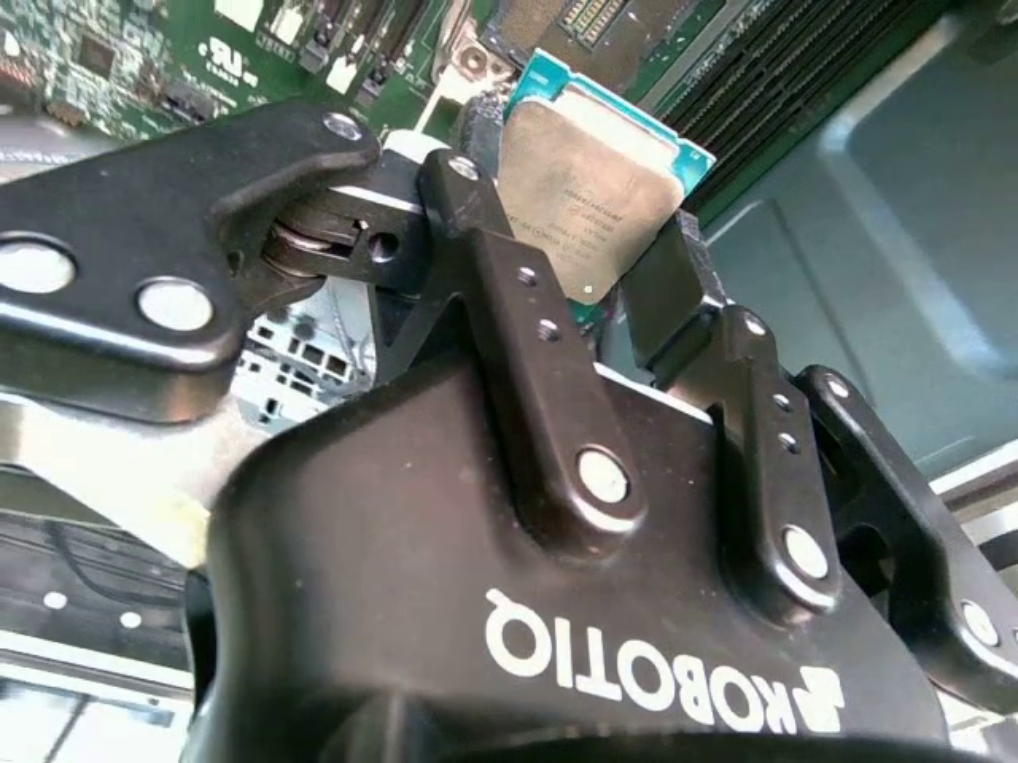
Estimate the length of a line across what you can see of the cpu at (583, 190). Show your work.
Real size ≈ 4.6 cm
Edge pixels: (501, 139), (654, 234)
Size in the image = √((654 − 501)² + (234 − 139)²) = 180 px
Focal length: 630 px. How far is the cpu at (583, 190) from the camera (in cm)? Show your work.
Depth = focal length × real size ÷ size in the image = 630 × 4.6 ÷ 180 = 16.1 cm
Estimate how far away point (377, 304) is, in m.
0.13
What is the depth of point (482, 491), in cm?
7.1
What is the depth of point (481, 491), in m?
0.07
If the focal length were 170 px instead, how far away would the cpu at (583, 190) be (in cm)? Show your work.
Depth = focal length × real size ÷ size in the image = 170 × 4.6 ÷ 180 = 4.3 cm
